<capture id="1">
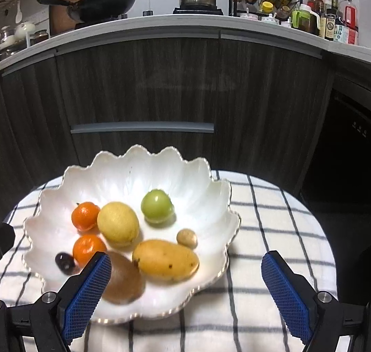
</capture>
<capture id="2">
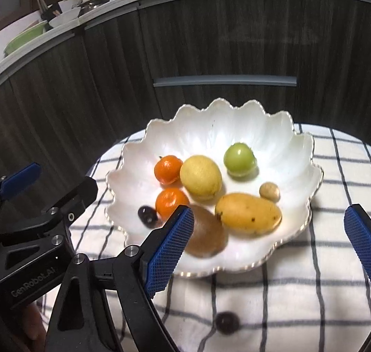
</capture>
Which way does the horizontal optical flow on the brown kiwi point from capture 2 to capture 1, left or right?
left
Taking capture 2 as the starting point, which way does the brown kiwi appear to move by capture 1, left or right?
left
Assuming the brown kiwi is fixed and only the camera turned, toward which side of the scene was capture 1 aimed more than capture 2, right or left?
right
